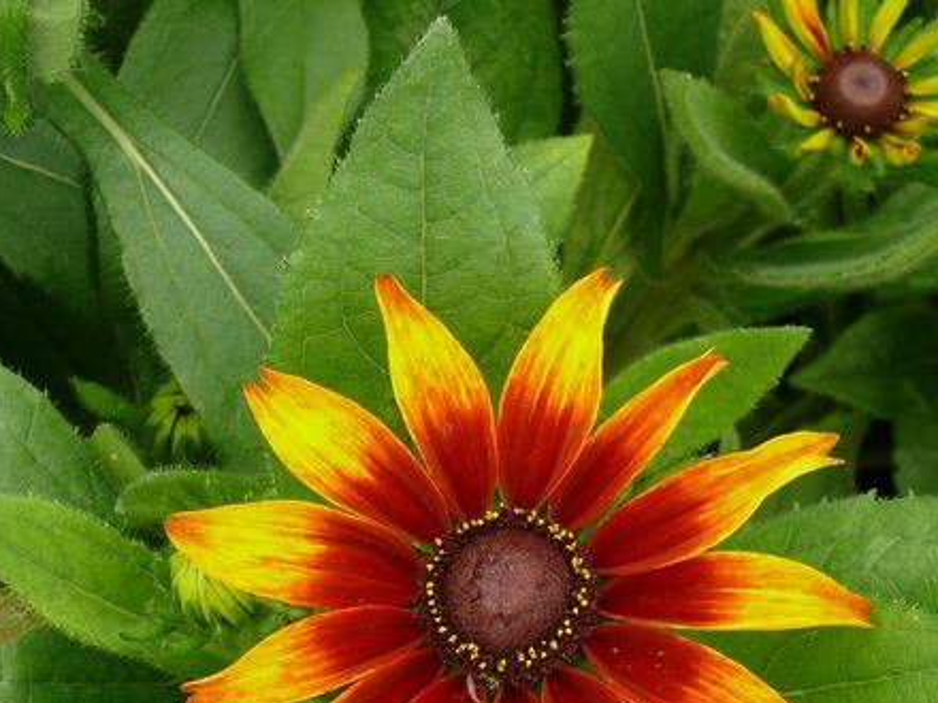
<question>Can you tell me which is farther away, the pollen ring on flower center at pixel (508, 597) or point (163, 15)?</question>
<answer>Point (163, 15) is farther.</answer>
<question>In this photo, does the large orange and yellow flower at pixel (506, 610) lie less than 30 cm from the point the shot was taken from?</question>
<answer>Nope</answer>
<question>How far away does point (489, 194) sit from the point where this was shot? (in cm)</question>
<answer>It's about 38.0 cm away.</answer>
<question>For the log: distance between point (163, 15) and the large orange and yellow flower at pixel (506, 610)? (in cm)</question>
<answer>Somewhere around 16.7 cm.</answer>
